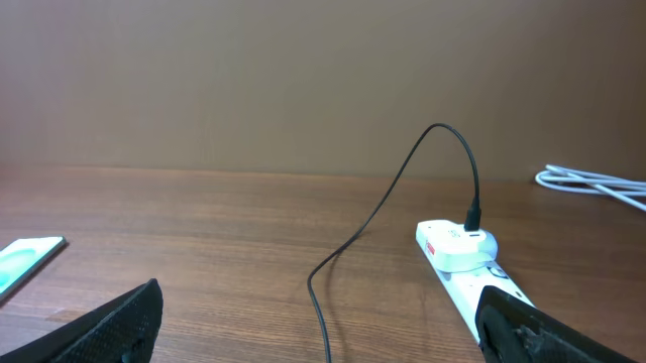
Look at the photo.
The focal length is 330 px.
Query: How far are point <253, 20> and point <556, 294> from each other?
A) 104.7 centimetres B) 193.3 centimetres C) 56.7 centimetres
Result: C)
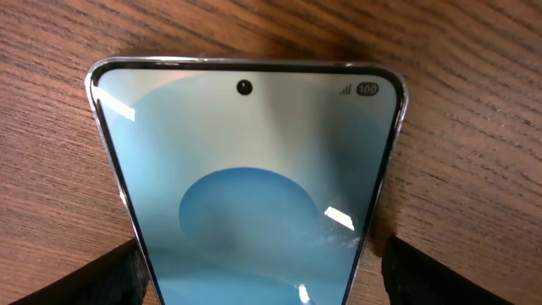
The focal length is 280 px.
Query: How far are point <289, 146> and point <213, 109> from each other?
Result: 2.1 centimetres.
